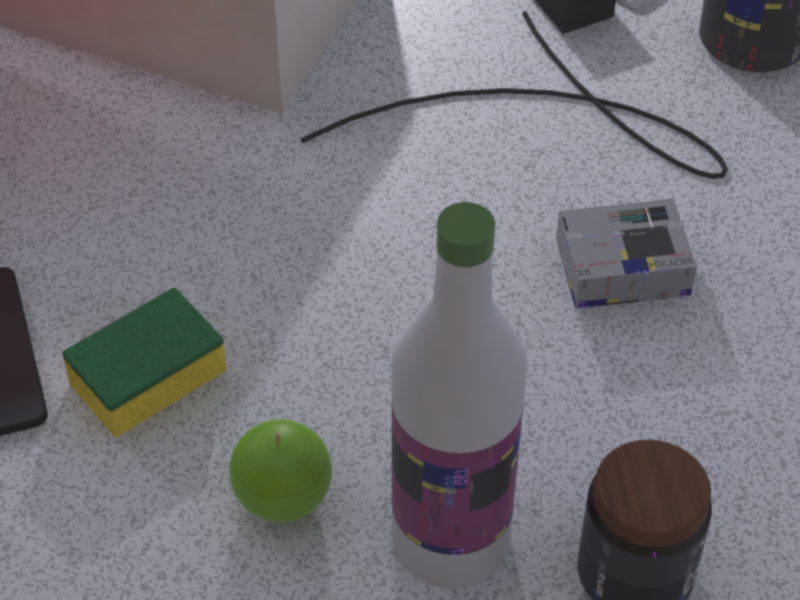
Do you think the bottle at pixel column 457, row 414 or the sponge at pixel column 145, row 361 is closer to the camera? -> The bottle is the nearer one.
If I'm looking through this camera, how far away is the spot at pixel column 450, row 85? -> About 4.6 feet.
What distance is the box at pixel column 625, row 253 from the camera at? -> Roughly 4.1 feet from the viewpoint.
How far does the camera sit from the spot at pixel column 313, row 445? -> Looks like 3.7 feet.
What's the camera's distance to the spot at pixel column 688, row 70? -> The camera is 4.6 feet from the spot at pixel column 688, row 70.
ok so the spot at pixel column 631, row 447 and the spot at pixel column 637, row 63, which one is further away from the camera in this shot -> The spot at pixel column 637, row 63 sits farther back.
